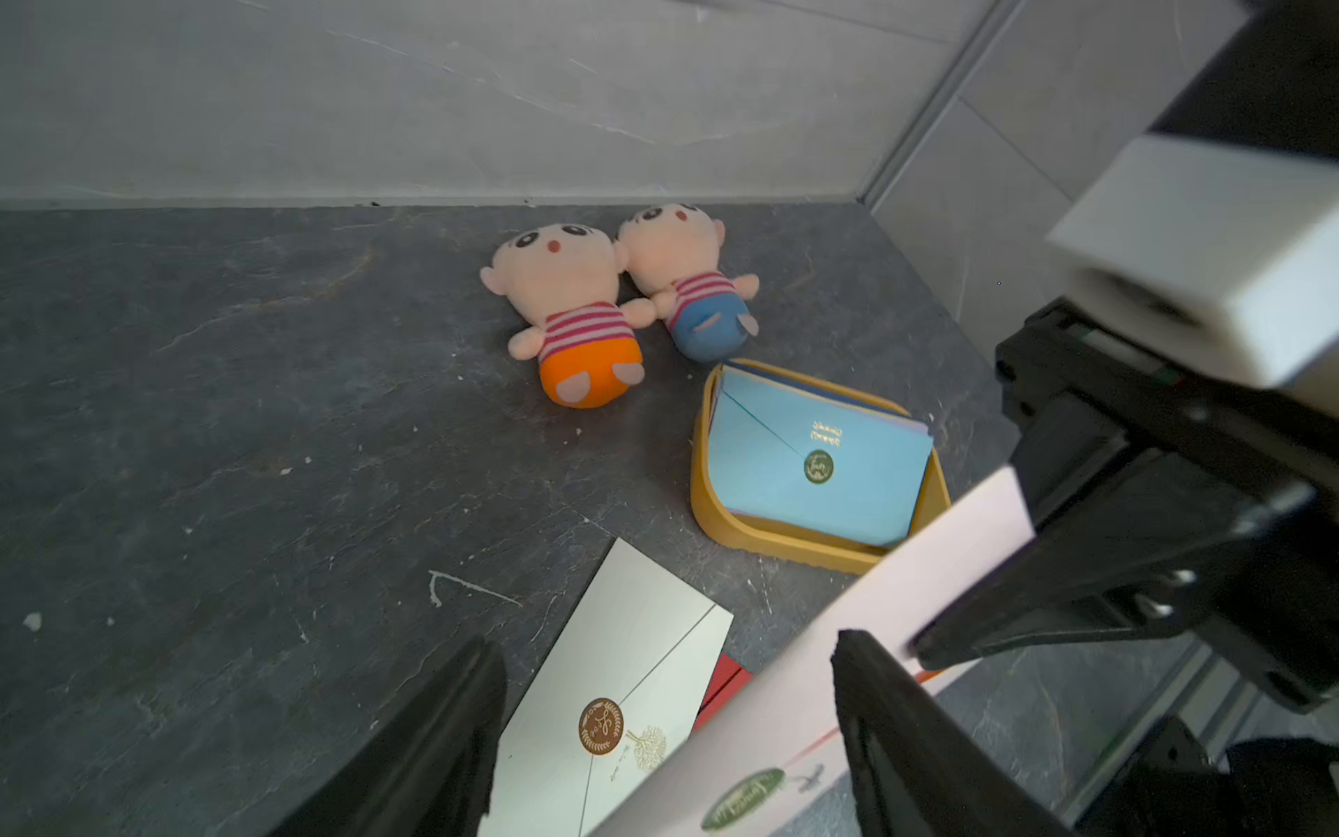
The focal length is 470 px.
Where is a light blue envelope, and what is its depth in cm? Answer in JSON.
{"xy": [816, 463], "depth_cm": 42.8}
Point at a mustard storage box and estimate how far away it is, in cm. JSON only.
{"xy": [774, 538], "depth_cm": 36.6}
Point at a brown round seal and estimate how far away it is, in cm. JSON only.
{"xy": [602, 716], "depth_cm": 32.1}
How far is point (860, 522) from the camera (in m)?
0.436
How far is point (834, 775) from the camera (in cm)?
15.8
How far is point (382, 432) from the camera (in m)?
0.377
